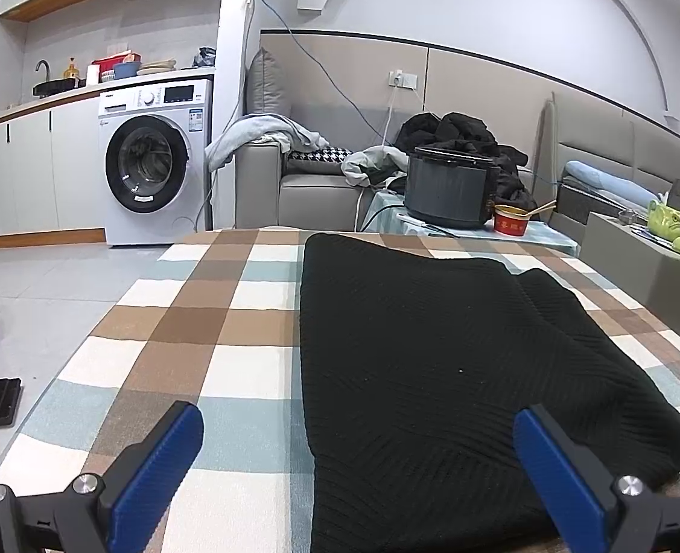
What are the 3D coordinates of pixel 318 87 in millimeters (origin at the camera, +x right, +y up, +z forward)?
(-168, 1366, 2447)

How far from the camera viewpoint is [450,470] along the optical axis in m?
0.183

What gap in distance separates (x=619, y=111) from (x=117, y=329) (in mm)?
4062

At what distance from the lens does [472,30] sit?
2.408 metres

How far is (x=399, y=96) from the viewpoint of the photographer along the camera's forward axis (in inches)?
101.96

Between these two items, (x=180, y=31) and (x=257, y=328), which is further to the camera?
(x=180, y=31)

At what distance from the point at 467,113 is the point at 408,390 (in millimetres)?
2979

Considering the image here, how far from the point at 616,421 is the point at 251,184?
1724 millimetres

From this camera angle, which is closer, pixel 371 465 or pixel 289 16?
pixel 371 465

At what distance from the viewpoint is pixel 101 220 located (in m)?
2.050

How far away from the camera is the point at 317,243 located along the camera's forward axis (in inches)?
20.64

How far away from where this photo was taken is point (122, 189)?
6.076 ft

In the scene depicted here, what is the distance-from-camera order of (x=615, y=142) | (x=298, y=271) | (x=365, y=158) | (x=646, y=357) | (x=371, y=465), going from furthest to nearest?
(x=615, y=142) > (x=365, y=158) > (x=298, y=271) > (x=646, y=357) > (x=371, y=465)

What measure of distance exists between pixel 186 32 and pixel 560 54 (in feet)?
10.322

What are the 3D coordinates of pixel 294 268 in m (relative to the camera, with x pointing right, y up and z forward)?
(-0.061, 0.011, 0.497)

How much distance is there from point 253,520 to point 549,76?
3.575 metres

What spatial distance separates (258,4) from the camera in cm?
178.2

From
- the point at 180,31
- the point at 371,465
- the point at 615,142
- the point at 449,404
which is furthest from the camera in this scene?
the point at 615,142

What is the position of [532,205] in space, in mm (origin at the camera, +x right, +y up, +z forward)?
(836, 322, 1453)

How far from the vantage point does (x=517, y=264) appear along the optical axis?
0.578 m

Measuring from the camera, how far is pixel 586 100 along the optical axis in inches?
101.63

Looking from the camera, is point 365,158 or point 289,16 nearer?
point 365,158

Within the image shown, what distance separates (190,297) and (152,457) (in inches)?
13.70
